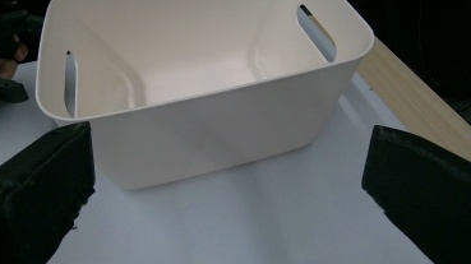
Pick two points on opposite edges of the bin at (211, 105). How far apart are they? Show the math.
True span: about 25.5 cm
Opposite edges: (36, 100), (373, 33)
Apparent span = sqrt((373 - 36)^2 + (100 - 33)^2) = 344 px
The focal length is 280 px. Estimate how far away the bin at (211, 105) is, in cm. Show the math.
Depth = focal length * true span / apparent span = 280 * 25.5 / 344 = 20.8 cm
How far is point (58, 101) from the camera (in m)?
0.218
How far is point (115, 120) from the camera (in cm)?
18.6
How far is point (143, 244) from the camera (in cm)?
26.9
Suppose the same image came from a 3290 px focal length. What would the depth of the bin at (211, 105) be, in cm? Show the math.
Depth = focal length * true span / apparent span = 3290 * 25.5 / 344 = 243.9 cm
